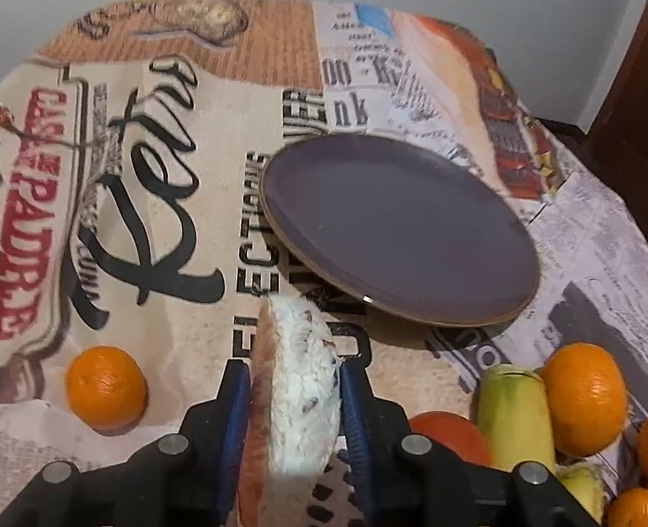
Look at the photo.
> How far does the spot at x=416, y=261 lie from the point of view of this shot? [mm] Roughly is fine. Number only.
237
> In this picture, how far from the camera is the spot at x=160, y=279? [mm] Roughly is fine. Number only.
194
> Given the spot at x=412, y=297 and the spot at x=33, y=511, return the one closer to the camera.
spot at x=33, y=511
> how far is it the spot at x=411, y=482 to the spot at x=33, y=511
[mm] Roughly is fine. Number only.
74
> checking depth order, the spot at x=83, y=103 or the spot at x=411, y=482 nearer the camera?
spot at x=411, y=482
> i need the depth for the spot at x=581, y=31
[mm] Roughly is fine. Number only.
1345
